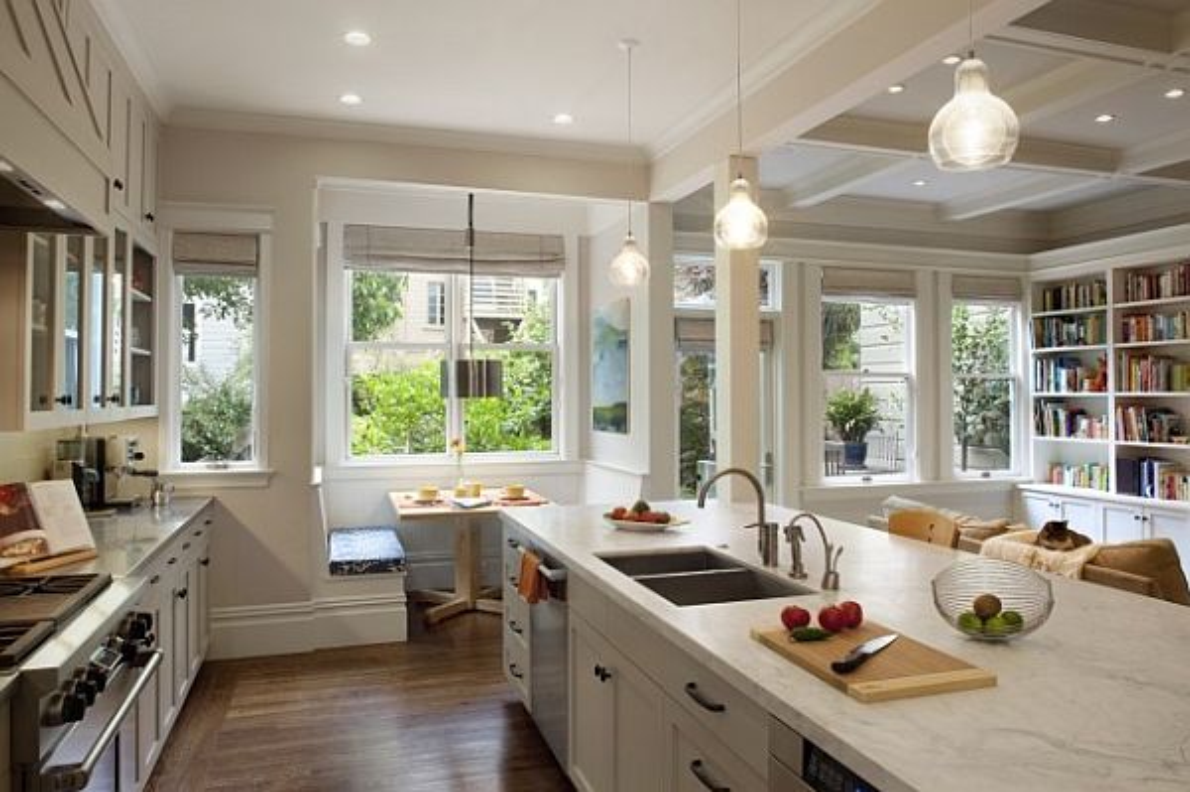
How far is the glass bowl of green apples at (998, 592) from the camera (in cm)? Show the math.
Edge pixels: (930, 586), (1053, 609)
Physical size across the view ≈ 27.0 cm
Size in the image = √((1053 − 930)² + (609 − 586)²) = 125 px
Focal length ≈ 830 px
Depth = focal length × physical size / size in the image = 830 × 27.0 / 125 = 179.3 cm
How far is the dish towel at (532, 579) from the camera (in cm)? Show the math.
Edge pixels: (525, 548), (533, 604)
Physical size across the view ≈ 21.1 cm
Size in the image = √((533 − 525)² + (604 − 548)²) = 57 px
Depth = focal length × physical size / size in the image = 830 × 21.1 / 57 = 307.2 cm
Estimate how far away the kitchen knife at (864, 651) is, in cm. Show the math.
Edge pixels: (834, 672), (896, 633)
Physical size across the view ≈ 14.0 cm
Size in the image = √((896 − 834)² + (672 − 633)²) = 73 px
Depth = focal length × physical size / size in the image = 830 × 14.0 / 73 = 159.2 cm
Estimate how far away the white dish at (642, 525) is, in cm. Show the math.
Edge pixels: (607, 524), (690, 524)
Physical size across the view ≈ 32.2 cm
Size in the image = 690 − 607 = 83 px
Depth = focal length × physical size / size in the image = 830 × 32.2 / 83 = 322.0 cm
